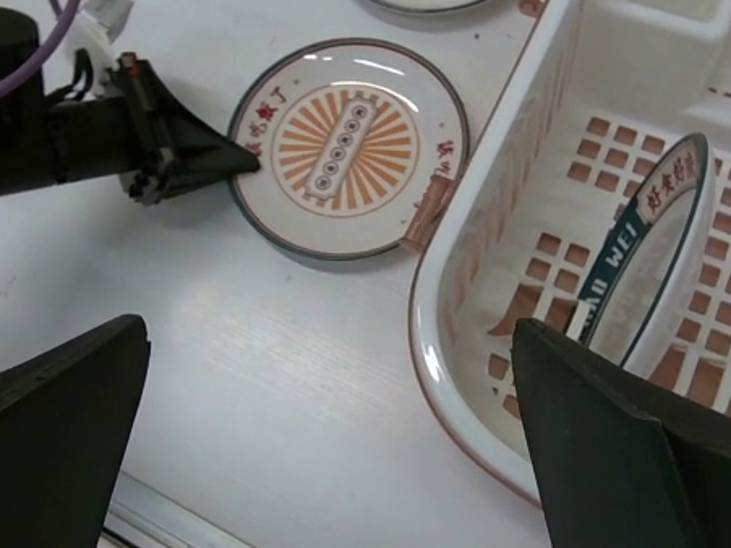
Find the depth of the orange sunburst plate near (346, 149). (in centimeters) 53.2 centimeters
